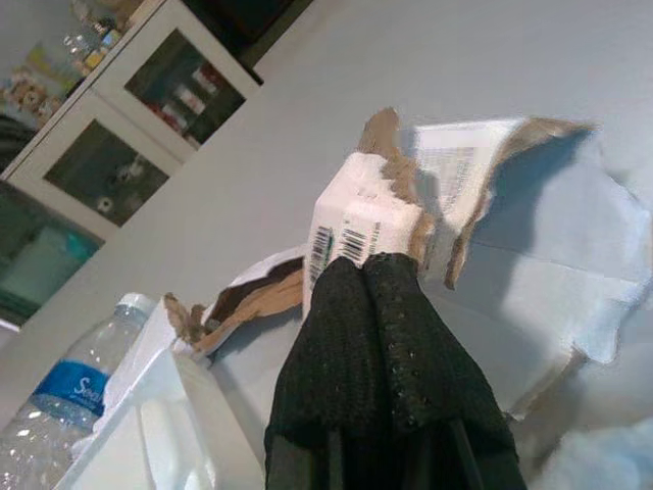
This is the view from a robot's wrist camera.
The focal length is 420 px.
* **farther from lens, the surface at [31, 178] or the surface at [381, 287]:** The surface at [31, 178].
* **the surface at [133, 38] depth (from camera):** 115 centimeters.
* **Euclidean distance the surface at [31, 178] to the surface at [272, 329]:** 131 centimeters.
